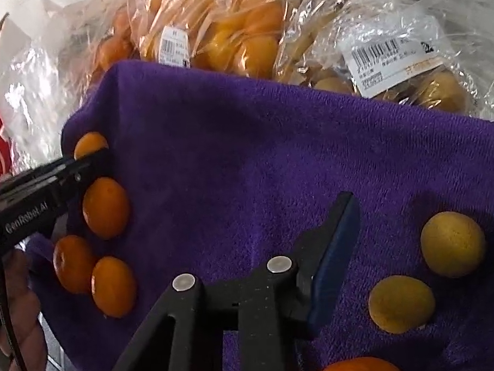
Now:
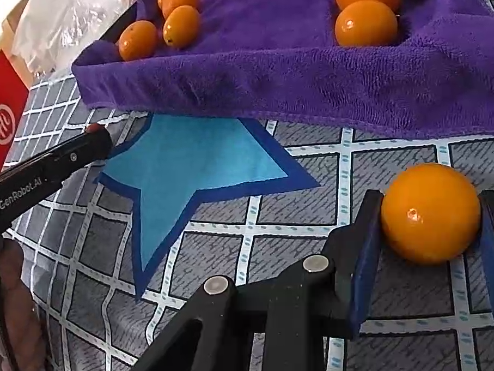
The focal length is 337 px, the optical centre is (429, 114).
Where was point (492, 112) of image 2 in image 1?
out of view
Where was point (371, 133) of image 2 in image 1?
out of view
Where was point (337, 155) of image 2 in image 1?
out of view
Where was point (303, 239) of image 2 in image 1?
out of view
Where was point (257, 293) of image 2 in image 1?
on the gripper
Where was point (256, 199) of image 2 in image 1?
out of view
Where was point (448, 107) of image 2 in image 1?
out of view
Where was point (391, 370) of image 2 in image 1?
out of view
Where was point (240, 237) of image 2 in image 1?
out of view
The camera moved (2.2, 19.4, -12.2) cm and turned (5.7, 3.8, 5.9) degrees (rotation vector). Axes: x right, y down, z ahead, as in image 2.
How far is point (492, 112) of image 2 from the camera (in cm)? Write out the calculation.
Same point in image 1: out of view, so can't triangulate
Depth ≈ 14.0 cm
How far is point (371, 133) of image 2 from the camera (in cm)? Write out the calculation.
Same point in image 1: out of view, so can't triangulate
Depth ≈ 15.0 cm
